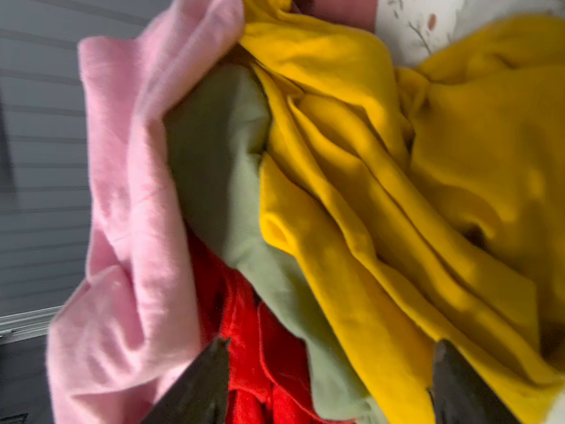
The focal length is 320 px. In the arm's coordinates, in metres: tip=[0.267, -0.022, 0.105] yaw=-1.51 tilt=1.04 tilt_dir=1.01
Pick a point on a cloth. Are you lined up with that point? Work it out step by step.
Cloth: pixel (532, 172)
Spot straight below the gripper: (411, 324)
Error right in the image ≈ 0.035 m
Error up in the image ≈ 0.051 m
Image right, in the arm's axes = (cos(yaw), sin(yaw)) = (cos(-1.51), sin(-1.51)) = (0.061, -0.998)
Image up, in the arm's axes = (-sin(yaw), cos(yaw)) = (0.998, 0.061)
Move = error right × image right + error up × image up = 0.035 × (0.061, -0.998) + 0.051 × (0.998, 0.061) = (0.053, -0.032) m
New position = tip + move = (0.267, -0.022) + (0.053, -0.032) = (0.320, -0.054) m
Distance to move = √(0.053² + (-0.032)²) = 0.062 m
Lined up (within 0.02 m)? 0.062 ≥ 0.02, so no
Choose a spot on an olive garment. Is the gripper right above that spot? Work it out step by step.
Olive garment: pixel (225, 172)
Spot straight below the gripper: (411, 324)
Error right in the image ≈ -0.093 m
Error up in the image ≈ 0.055 m
Image right, in the arm's axes = (cos(yaw), sin(yaw)) = (cos(-1.51), sin(-1.51)) = (0.061, -0.998)
Image up, in the arm's axes = (-sin(yaw), cos(yaw)) = (0.998, 0.061)
Move = error right × image right + error up × image up = -0.093 × (0.061, -0.998) + 0.055 × (0.998, 0.061) = (0.049, 0.096) m
New position = tip + move = (0.267, -0.022) + (0.049, 0.096) = (0.316, 0.074) m
Distance to move = √(0.049² + 0.096²) = 0.108 m
Lined up (within 0.02 m)? 0.108 ≥ 0.02, so no
